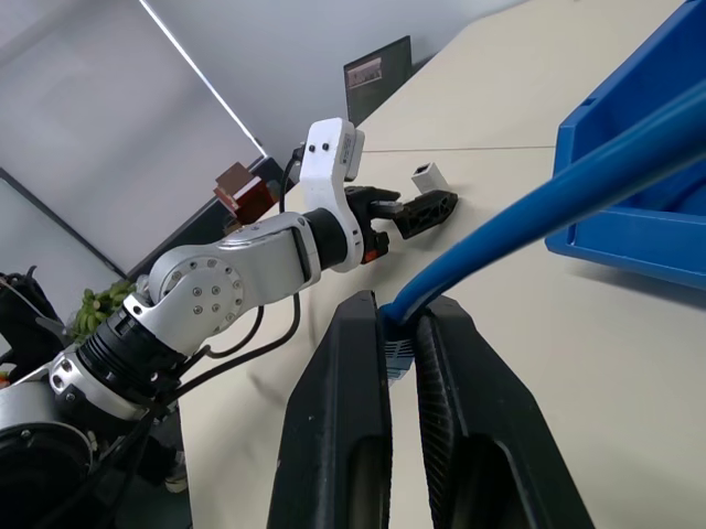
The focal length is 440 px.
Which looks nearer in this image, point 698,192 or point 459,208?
point 698,192

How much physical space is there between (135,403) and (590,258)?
26.8 cm

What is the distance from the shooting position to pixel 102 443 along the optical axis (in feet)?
0.854

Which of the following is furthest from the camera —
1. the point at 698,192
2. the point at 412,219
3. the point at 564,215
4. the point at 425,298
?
the point at 412,219

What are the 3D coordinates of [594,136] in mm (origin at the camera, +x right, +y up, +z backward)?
(114, 62, -200)

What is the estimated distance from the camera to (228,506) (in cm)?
28.7

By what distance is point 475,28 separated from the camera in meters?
0.723

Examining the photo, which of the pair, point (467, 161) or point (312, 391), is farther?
point (467, 161)

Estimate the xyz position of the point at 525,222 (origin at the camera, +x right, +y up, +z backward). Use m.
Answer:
(0.025, 0.006, -0.060)

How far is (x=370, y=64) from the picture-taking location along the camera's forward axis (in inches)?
40.85

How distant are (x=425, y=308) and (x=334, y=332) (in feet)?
0.059

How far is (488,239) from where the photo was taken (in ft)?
0.210

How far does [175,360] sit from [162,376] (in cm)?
1.3

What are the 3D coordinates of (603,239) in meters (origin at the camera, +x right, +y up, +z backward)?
(0.111, 0.013, -0.187)

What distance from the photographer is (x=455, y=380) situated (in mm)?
65

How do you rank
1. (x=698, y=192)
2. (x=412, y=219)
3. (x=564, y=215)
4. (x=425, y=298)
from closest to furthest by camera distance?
1. (x=564, y=215)
2. (x=425, y=298)
3. (x=698, y=192)
4. (x=412, y=219)

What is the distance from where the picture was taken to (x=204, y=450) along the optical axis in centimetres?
34.3

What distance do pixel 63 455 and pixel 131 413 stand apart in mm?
40

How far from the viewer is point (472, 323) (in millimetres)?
80

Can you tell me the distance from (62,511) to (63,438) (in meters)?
0.039

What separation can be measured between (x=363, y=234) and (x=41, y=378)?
236mm

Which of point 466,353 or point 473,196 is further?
point 473,196

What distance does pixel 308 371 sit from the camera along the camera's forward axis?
70mm
